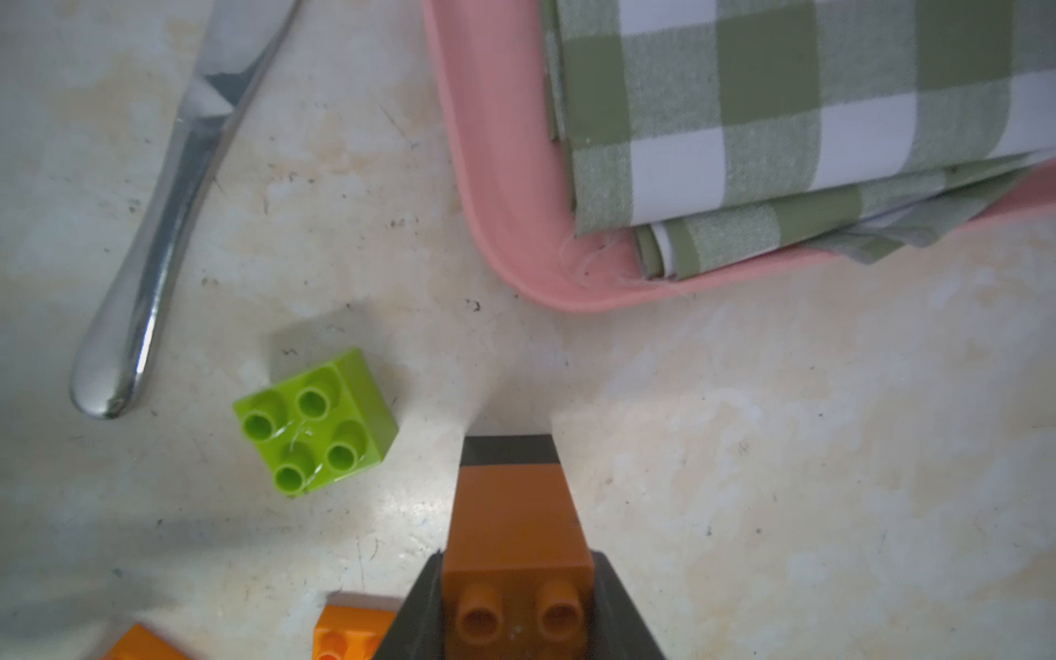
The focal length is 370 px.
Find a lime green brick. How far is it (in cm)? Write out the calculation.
Position in the image: (320, 429)
Edge pixels: (296, 375), (341, 478)
Size in the image = √((341 − 296)² + (478 − 375)²) = 112 px
Physical size ≈ 3.0 cm
Depth = focal length × physical size / size in the image = 370 × 3.0 / 112 = 9.9 cm
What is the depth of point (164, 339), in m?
0.121
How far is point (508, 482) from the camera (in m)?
0.105
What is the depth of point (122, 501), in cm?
13.3
